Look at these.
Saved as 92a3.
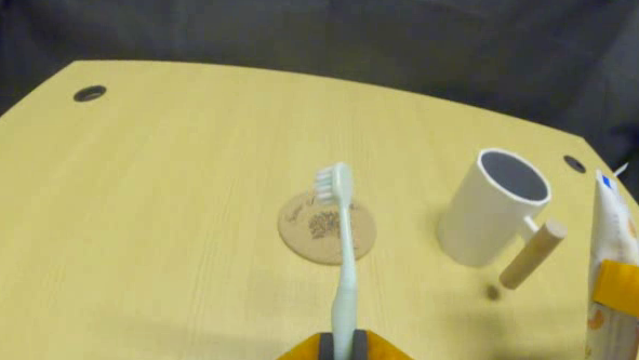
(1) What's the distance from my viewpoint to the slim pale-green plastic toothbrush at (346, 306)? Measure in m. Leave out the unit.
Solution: 0.141
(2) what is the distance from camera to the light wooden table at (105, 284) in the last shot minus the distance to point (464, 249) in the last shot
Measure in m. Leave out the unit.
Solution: -0.073
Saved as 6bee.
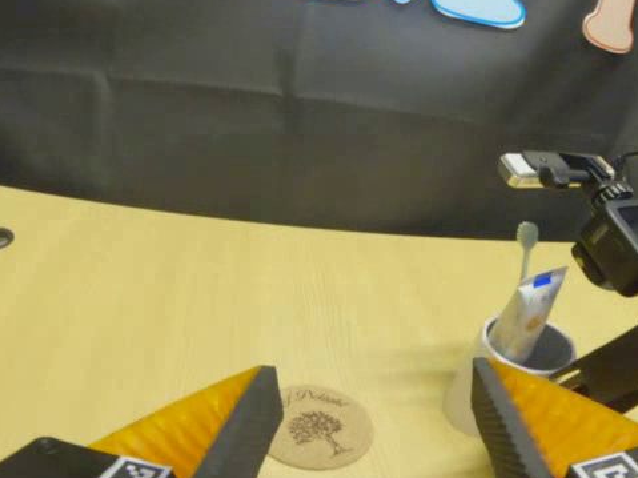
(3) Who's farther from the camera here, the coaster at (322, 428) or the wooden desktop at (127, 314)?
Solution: wooden desktop
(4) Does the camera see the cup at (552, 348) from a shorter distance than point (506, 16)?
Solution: Yes
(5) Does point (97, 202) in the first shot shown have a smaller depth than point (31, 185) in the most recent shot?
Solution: Yes
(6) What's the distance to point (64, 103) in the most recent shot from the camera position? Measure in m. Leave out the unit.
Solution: 0.619
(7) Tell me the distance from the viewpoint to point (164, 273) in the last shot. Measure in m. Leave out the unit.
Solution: 0.490
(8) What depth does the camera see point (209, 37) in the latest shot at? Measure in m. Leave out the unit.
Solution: 0.616
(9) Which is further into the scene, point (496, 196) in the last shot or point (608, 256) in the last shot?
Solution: point (496, 196) in the last shot
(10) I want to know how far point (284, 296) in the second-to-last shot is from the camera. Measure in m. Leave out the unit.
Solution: 0.268
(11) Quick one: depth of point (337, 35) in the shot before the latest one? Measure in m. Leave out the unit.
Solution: 0.688
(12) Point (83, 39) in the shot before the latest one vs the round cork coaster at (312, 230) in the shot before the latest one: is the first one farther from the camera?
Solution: Yes
